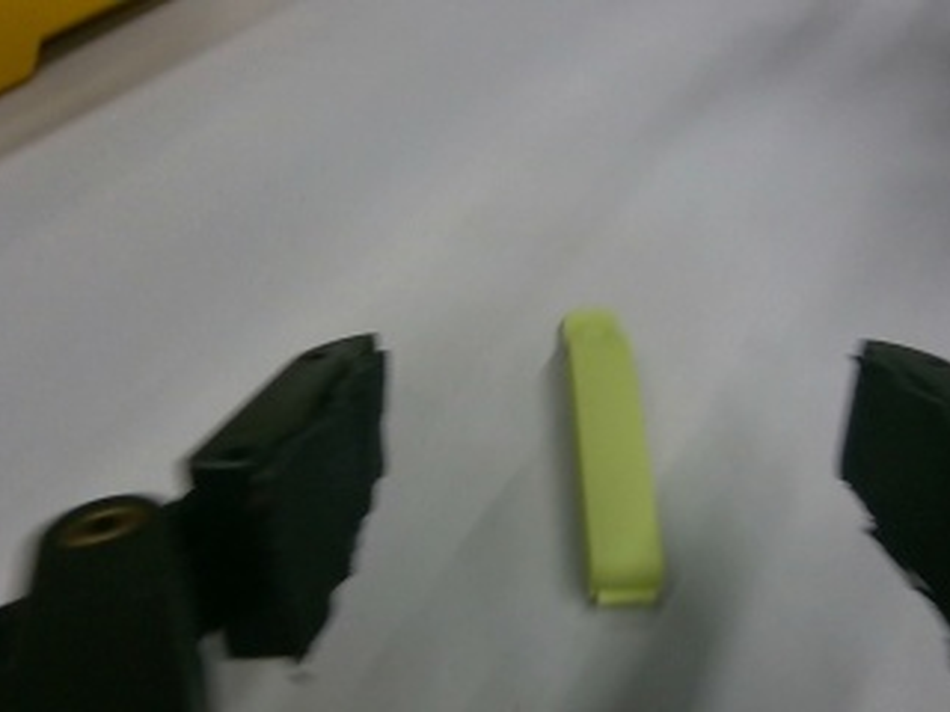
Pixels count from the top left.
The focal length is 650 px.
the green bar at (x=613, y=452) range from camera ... 5 in
